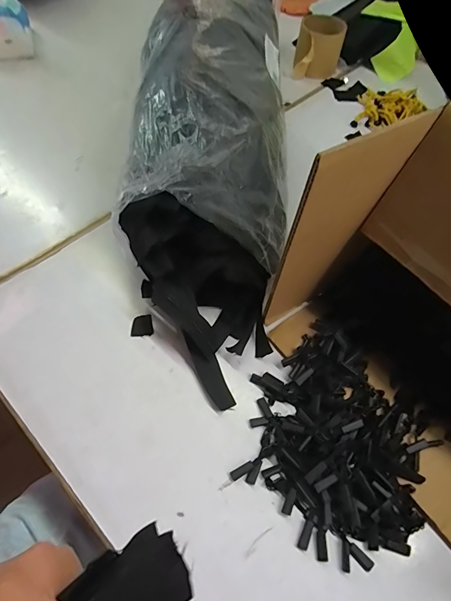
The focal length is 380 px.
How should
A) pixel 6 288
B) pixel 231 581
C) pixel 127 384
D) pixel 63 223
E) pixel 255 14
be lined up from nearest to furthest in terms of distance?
1. pixel 231 581
2. pixel 127 384
3. pixel 6 288
4. pixel 63 223
5. pixel 255 14

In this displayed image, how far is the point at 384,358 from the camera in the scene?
0.43 metres

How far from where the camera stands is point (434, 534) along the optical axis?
35.1 centimetres

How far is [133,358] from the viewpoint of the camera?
0.42 meters

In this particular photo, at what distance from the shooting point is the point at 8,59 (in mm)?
721

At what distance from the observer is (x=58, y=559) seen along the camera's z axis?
199mm

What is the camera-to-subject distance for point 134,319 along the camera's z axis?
17.46 inches

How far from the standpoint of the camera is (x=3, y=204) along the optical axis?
524mm

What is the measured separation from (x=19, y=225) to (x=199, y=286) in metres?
0.28

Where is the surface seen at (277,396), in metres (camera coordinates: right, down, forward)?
(0.056, 0.104, 0.409)

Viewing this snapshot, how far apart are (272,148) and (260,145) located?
0.03 meters

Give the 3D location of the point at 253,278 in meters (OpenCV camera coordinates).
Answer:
(0.033, -0.025, 0.439)

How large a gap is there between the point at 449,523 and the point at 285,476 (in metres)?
0.16

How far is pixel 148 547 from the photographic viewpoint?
18.1cm

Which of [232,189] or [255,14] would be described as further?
[255,14]

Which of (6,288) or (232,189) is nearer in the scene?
(232,189)

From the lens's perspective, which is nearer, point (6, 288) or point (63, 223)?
point (6, 288)

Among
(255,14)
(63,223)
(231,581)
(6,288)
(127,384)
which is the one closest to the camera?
(231,581)

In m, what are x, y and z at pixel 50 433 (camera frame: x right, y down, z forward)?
(-0.175, 0.133, 0.375)

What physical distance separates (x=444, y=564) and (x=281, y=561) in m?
0.15

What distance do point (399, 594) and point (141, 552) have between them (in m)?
0.28

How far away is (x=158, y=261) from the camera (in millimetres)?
406

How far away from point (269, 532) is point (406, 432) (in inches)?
6.70
